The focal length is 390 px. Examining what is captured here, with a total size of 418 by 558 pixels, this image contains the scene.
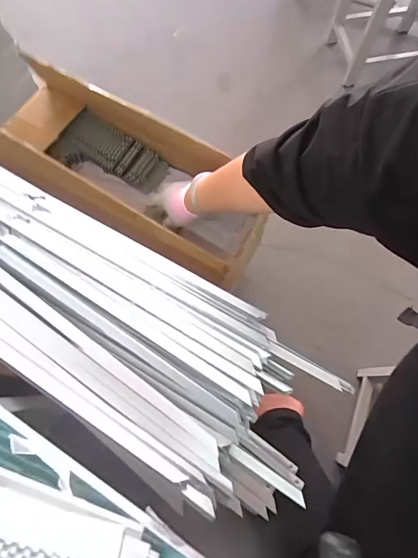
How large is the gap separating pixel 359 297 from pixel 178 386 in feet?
2.424

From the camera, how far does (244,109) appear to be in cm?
136.3

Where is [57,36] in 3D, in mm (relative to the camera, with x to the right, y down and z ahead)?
(-512, -820, 1204)

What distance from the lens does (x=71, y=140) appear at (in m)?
0.800

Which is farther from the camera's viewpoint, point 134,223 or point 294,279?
point 294,279

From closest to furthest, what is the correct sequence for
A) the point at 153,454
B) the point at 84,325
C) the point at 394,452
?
the point at 153,454 < the point at 84,325 < the point at 394,452

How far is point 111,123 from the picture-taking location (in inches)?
31.29

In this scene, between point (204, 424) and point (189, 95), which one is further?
point (189, 95)

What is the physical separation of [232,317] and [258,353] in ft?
0.174

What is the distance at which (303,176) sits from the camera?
1.181 ft

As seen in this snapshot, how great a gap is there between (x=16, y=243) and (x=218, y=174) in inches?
11.21

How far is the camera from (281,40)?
4.603 ft

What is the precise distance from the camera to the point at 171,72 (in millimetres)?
1350

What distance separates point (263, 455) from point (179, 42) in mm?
1342

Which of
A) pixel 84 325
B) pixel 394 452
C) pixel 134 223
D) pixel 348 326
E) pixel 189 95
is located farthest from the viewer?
pixel 189 95

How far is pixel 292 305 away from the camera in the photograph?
1.027m

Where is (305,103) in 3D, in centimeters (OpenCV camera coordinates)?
(35.6, -65.1, 135.6)

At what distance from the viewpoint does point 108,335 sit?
42.6cm

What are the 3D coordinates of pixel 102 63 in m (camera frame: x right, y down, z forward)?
(-0.377, -0.762, 1.270)

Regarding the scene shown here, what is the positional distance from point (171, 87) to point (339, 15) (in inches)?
24.80

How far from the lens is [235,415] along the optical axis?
421 millimetres

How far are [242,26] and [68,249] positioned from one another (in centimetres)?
129.1

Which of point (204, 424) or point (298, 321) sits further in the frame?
point (298, 321)
